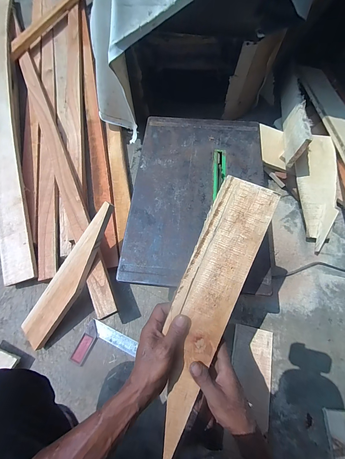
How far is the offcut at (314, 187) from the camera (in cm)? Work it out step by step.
Edges: (312, 136), (320, 249)
Real span: about 38.0 cm
Span in pixels = sqrt((320 - 312)^2 + (249 - 136)^2) = 113 px
Focal length: about 220 px
Distance = focal length * real span / span in pixels = 220 * 38.0 / 113 = 74.0 cm
